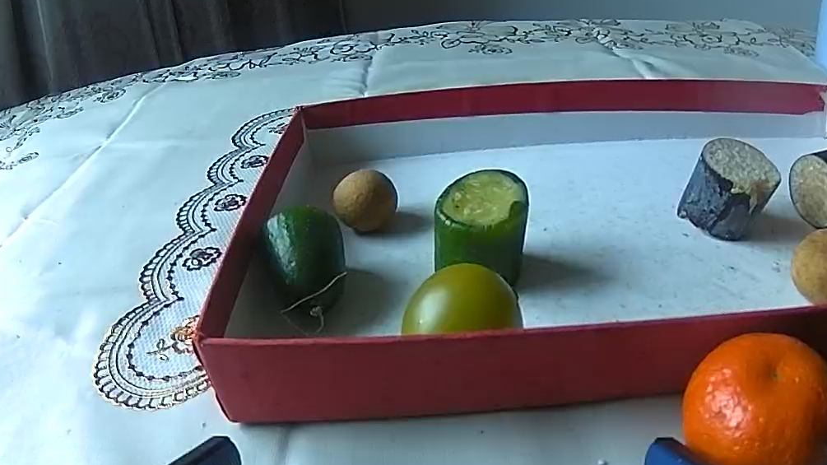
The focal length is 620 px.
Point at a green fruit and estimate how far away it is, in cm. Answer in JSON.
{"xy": [467, 296], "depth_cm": 16.6}
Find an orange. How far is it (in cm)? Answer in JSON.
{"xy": [759, 408], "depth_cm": 12.8}
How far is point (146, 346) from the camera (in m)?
0.21
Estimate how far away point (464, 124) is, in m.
0.31
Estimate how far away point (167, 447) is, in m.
0.17
